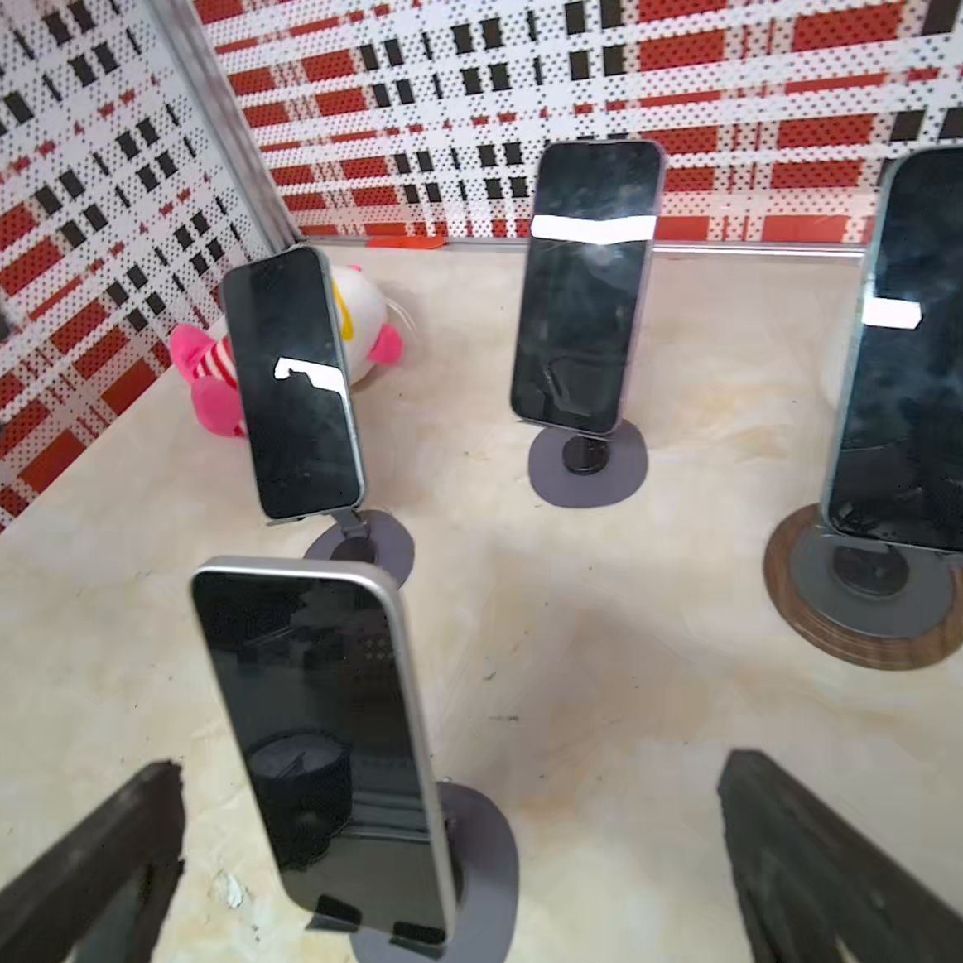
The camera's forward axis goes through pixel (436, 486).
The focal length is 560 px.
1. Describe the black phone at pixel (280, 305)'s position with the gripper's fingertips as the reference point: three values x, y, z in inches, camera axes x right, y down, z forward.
[-4.0, -6.0, 9.4]
